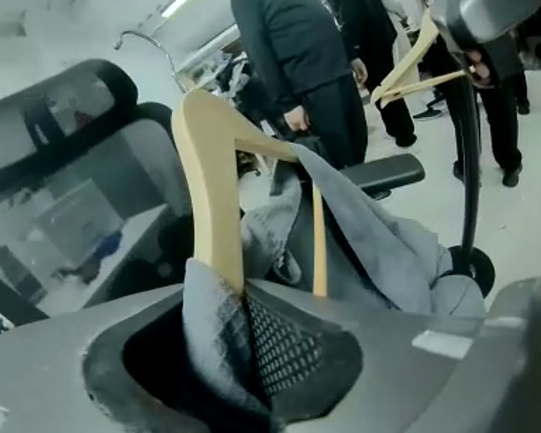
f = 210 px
Q: I need to know if the spot at pixel (140, 74) is closer than 78 centimeters to the camera.
A: no
Q: The spot at pixel (204, 79) or the spot at pixel (142, 95): which one is farther away from the camera?
A: the spot at pixel (204, 79)
Q: From where this photo was taken, how far away is the spot at pixel (96, 81)? A rough figure will do.
A: about 25 centimeters
Q: For this image, determine the depth of the spot at pixel (351, 51). A rough figure will do.
A: about 86 centimeters
